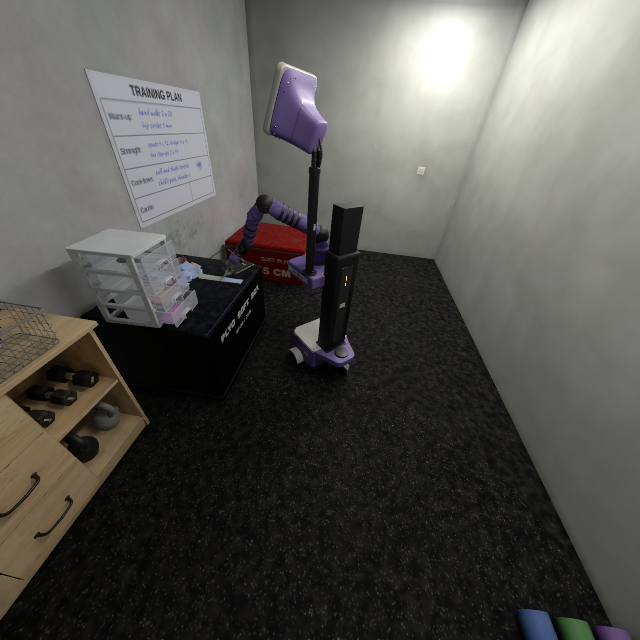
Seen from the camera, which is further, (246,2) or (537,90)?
(246,2)

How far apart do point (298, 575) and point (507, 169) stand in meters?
3.27

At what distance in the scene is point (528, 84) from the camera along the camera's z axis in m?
2.19

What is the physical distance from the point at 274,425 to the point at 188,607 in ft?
2.65

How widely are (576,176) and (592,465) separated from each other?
1.63 m

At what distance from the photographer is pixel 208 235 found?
2628 mm

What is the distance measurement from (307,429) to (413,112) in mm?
3569

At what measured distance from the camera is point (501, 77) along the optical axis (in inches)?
105.55

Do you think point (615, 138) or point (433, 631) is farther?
point (615, 138)

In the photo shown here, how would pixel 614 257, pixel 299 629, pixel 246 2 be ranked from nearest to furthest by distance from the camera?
pixel 299 629 → pixel 614 257 → pixel 246 2

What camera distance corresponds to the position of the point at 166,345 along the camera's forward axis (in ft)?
4.78

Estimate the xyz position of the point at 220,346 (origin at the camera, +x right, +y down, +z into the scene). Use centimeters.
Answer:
(-60.1, 16.0, 154.7)

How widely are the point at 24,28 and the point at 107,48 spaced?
0.43 m

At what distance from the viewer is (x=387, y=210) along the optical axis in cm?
363.1

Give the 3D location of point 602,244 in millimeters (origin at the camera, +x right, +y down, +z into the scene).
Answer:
(1473, -394, 1335)

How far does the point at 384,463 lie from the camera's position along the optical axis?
1.50 m

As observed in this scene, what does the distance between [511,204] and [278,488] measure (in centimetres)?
275.5

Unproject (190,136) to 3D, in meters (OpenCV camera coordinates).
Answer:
(-1.077, -1.526, 2.129)

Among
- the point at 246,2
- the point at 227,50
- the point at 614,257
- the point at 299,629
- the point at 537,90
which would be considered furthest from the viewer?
the point at 246,2

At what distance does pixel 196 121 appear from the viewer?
2.17 m

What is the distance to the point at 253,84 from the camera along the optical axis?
303.0cm

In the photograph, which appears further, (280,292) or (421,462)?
(280,292)

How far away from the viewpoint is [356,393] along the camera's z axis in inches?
73.70
